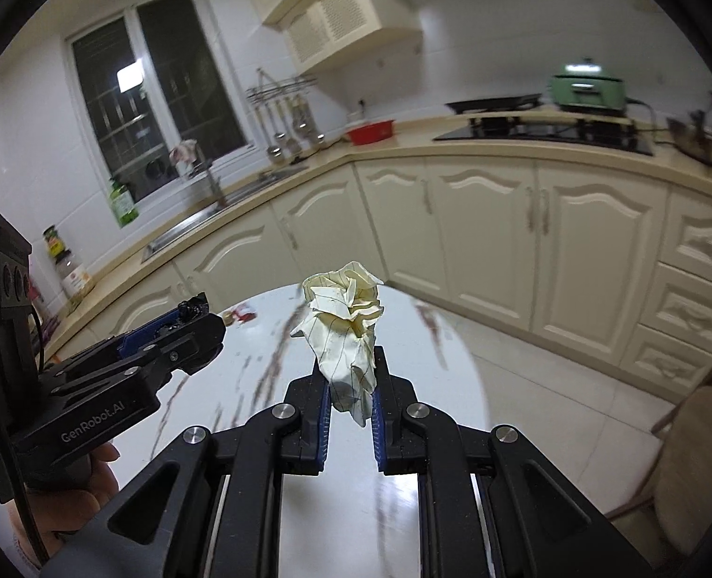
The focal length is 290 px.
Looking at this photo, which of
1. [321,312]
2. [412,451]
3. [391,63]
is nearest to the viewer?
[412,451]

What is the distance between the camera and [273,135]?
152.0cm

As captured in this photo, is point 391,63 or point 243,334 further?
point 391,63

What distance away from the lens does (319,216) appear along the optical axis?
1.224 meters

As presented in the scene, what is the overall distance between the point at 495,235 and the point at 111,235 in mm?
1784

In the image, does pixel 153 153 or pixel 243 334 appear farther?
pixel 153 153

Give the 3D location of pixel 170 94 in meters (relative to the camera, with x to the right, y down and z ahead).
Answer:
(-1.066, -1.128, 1.143)

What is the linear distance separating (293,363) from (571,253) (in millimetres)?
840

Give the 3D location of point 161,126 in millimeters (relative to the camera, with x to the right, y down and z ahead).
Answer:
(-1103, -929, 1186)

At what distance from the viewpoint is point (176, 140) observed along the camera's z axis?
1.273 m

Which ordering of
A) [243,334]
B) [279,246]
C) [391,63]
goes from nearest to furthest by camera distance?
[243,334], [279,246], [391,63]

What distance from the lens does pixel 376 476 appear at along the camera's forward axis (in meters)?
0.221

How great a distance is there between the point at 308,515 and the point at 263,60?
201.5 centimetres

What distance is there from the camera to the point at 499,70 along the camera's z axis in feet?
3.020

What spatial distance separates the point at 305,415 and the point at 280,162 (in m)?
1.745

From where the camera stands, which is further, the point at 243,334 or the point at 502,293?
the point at 502,293

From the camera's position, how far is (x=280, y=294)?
1.758 feet

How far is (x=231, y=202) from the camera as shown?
1159 millimetres

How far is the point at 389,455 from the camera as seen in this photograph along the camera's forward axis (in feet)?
0.224

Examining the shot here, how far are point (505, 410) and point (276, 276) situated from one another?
1.040 meters

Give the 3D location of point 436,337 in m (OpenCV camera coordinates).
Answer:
(0.097, 0.058, 0.337)

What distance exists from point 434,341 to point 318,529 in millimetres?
241

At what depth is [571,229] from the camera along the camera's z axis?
665 mm
